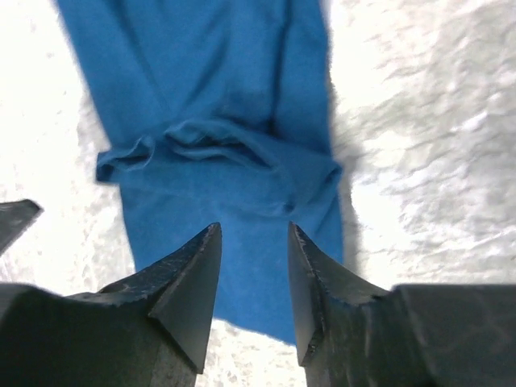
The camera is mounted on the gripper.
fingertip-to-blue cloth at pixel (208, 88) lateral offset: 3.4 cm to the left
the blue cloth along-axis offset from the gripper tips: 11.4 cm
